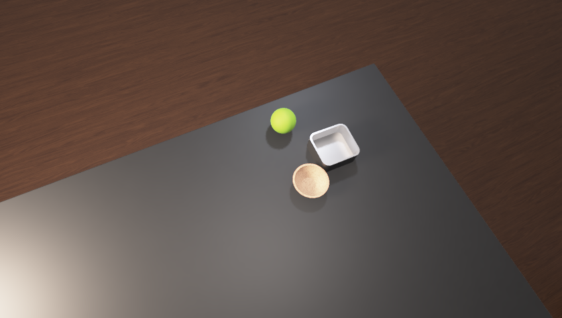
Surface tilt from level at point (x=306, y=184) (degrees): 1°
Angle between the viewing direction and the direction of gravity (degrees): 27°
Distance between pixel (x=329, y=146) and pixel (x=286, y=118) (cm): 14.6 centimeters
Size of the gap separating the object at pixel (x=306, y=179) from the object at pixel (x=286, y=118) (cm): 9.8 centimeters
